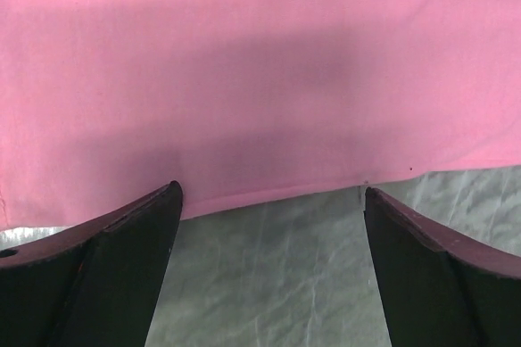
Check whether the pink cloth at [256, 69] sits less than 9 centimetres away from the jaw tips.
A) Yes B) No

A

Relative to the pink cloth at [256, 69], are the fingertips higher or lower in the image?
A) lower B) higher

A

